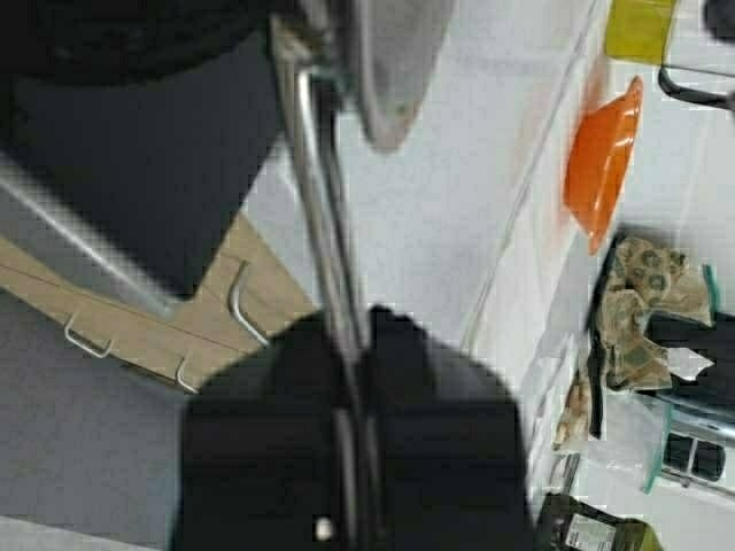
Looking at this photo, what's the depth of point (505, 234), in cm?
58.0 centimeters.
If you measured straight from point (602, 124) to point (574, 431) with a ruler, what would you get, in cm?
Close to 65.5 centimeters.
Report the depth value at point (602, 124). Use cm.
Looks like 68.7 centimeters.
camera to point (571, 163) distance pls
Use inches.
Looks like 27.9 inches.
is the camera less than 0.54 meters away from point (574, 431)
no
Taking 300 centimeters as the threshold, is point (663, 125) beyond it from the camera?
no
